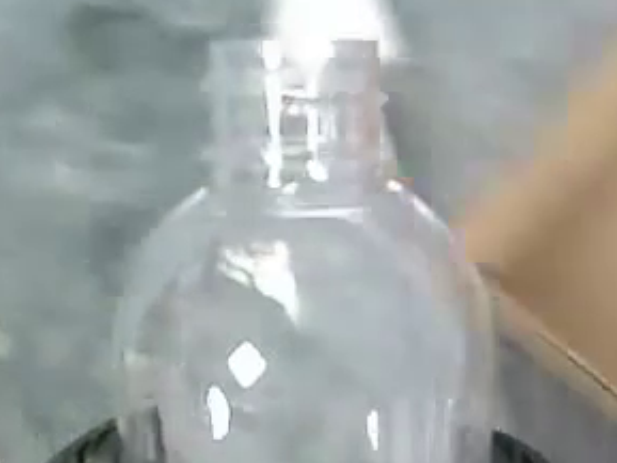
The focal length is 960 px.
How far away from the viewer does point (80, 43) sit?
about 8.5 in
If you measured straight from point (109, 321) to point (80, 43) with a ruler, what would you get?
about 2.4 in
What's the spatial distance between point (112, 193) and point (609, 163)?
about 4.5 in
Point (67, 432) is how far from the camera?
about 8.5 in
In this picture, how far from the camera is point (173, 118)?
about 8.5 in
What's the range from the camera to point (112, 193)?
about 8.5 in
please estimate depth for point (346, 26)
about 8.5 in
